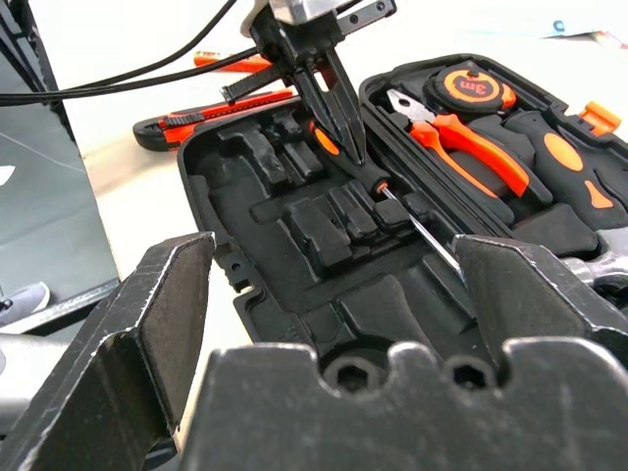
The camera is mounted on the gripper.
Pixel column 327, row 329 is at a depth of 8.0 inches.
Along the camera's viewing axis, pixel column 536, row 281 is 2.7 inches out.
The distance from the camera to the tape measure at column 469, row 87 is 12.5 inches.
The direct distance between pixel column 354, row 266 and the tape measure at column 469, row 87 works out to 7.6 inches.
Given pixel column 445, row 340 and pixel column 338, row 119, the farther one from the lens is pixel column 338, row 119.
